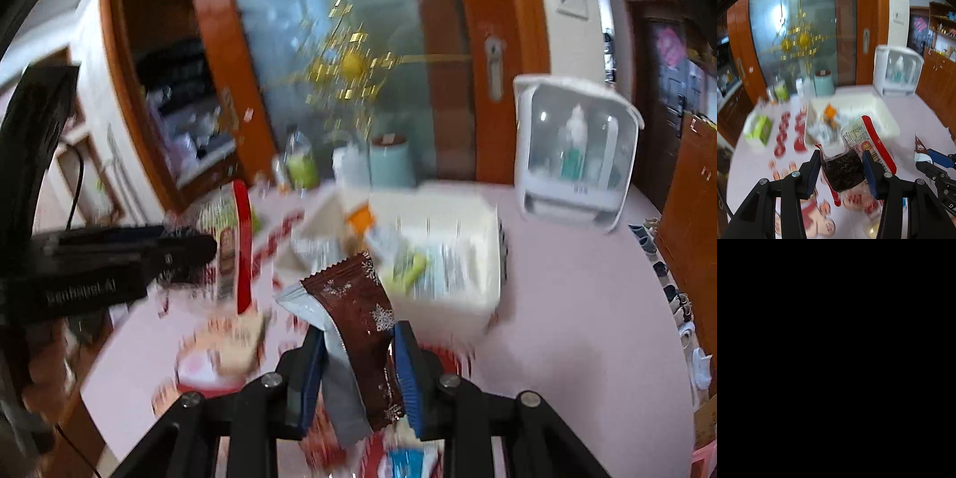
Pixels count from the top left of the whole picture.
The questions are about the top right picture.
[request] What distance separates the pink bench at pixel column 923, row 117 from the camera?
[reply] 0.497 metres, roughly.
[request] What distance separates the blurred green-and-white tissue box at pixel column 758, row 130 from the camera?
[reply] 0.406 metres, roughly.
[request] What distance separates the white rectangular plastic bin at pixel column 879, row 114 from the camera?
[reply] 0.482 metres, roughly.
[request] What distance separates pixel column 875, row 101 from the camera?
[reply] 0.516 metres, roughly.
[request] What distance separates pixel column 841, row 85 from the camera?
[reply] 0.766 metres, roughly.
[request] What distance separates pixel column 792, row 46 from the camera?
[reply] 0.506 metres, roughly.
